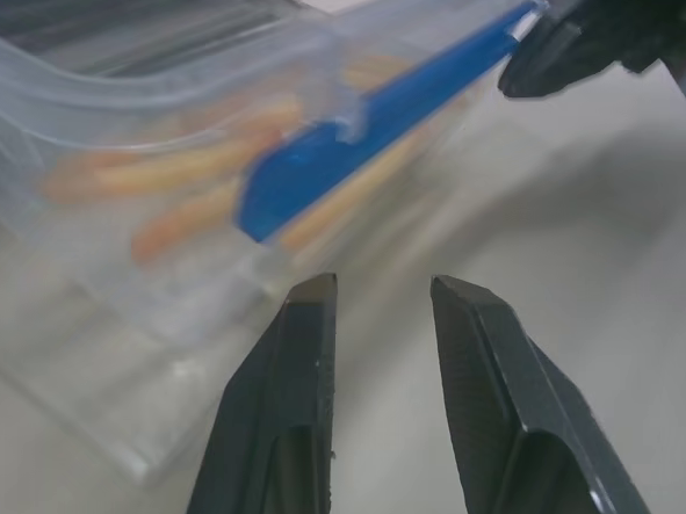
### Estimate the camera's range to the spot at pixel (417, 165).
approximately 9in

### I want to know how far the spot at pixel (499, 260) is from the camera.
approximately 8in

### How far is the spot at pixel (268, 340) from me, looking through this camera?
approximately 3in

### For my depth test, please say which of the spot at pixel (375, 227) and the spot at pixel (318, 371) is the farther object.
the spot at pixel (375, 227)

